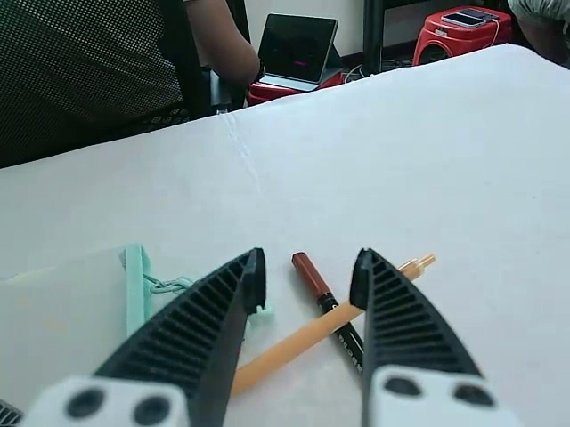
| est. distance the pencil at 312,338 to the point at 213,327 | 13.7 centimetres |
| point-to-point distance the point at 352,130–the point at 84,159 | 31.0 centimetres |
| farther one between the point at 352,130 and the pencil at 312,338 | the point at 352,130 |
| deeper of the point at 382,354 and the point at 548,115 | the point at 548,115 |
| nearer the camera, the point at 348,348 or the point at 213,327 | the point at 213,327 |
| measured distance the point at 159,293 to the point at 382,354 | 22.9 centimetres |
| extra camera distance the point at 84,159 compared to the point at 159,293 | 17.8 centimetres |
